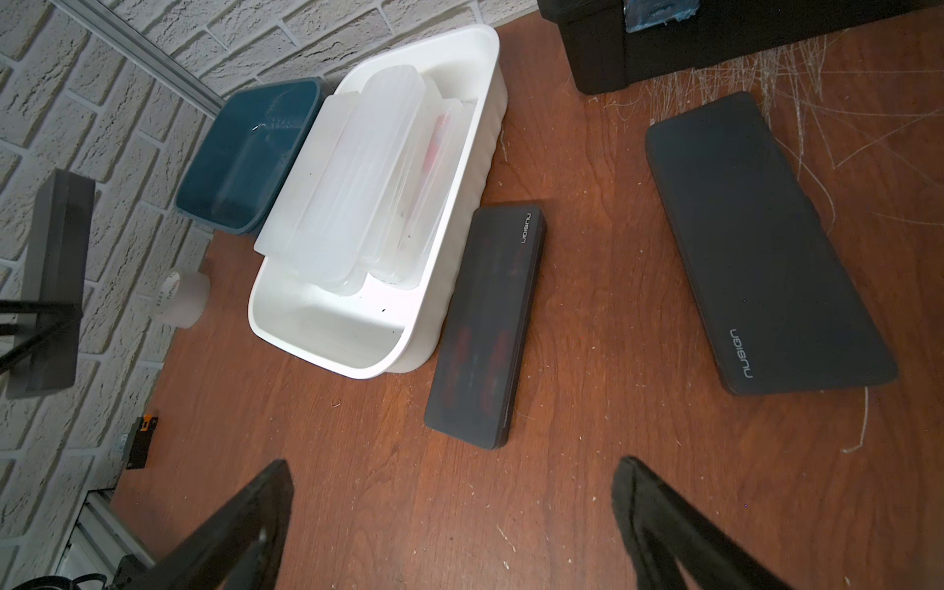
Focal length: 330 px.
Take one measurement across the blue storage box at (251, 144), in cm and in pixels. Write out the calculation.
Real size ≈ 28.0 cm
Endpoints: (211, 225), (282, 83)
Size in pixels = √((282 − 211)² + (225 − 83)²) = 159 px
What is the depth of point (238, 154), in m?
0.675
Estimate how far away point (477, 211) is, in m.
0.317
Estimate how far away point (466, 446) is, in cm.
27.9
